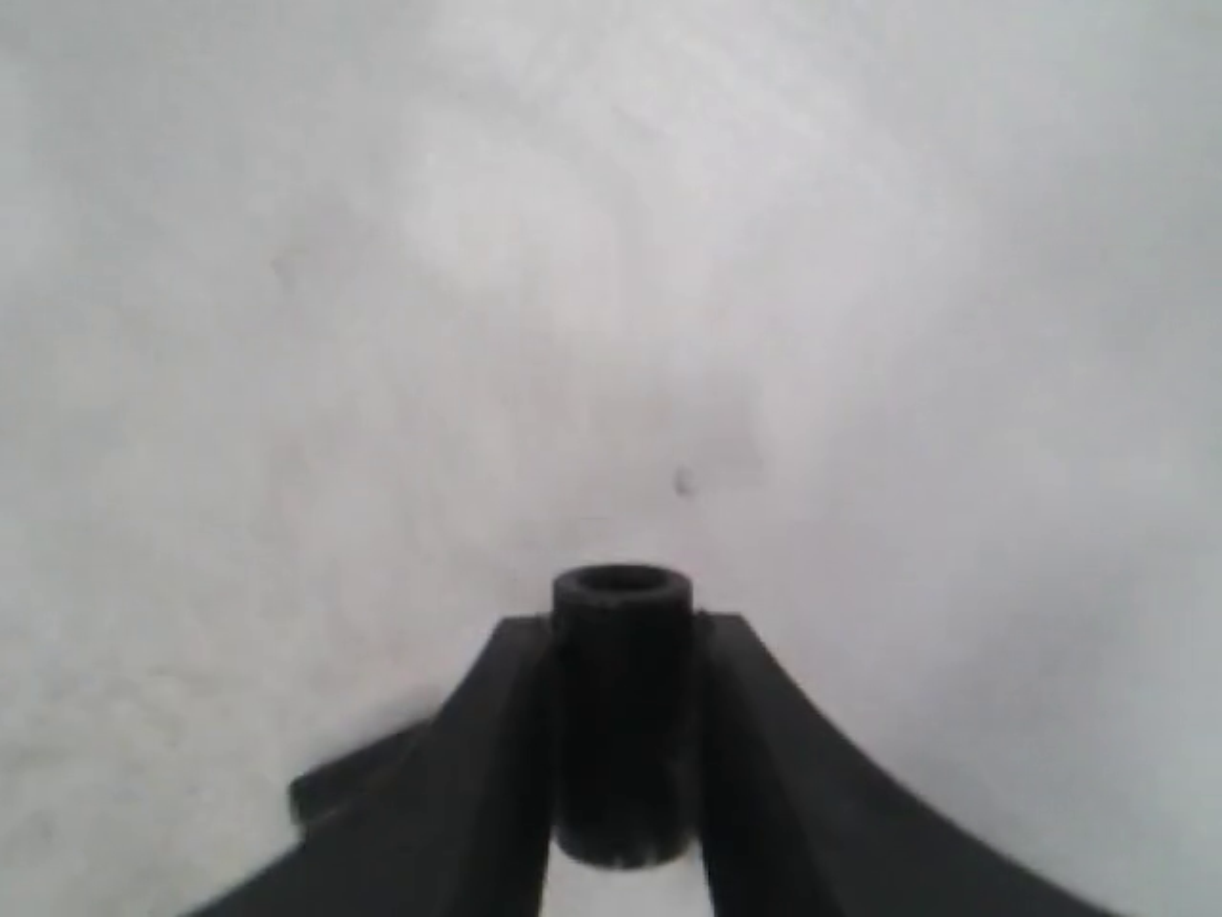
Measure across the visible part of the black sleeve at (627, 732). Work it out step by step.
True span ≈ 3.4 cm
Edge pixels: (624, 564), (630, 867)
Span in pixels = √((630 - 624)² + (867 - 564)²) = 303 px
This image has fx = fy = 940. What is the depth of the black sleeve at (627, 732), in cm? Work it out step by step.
Depth = focal length × true span / span in pixels = 940 × 3.4 / 303 = 10.5 cm
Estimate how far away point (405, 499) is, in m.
0.20
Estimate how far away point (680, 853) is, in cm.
10.4
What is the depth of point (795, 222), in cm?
23.4
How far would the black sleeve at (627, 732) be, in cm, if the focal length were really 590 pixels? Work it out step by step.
Depth = focal length × true span / span in pixels = 590 × 3.4 / 303 = 6.6 cm
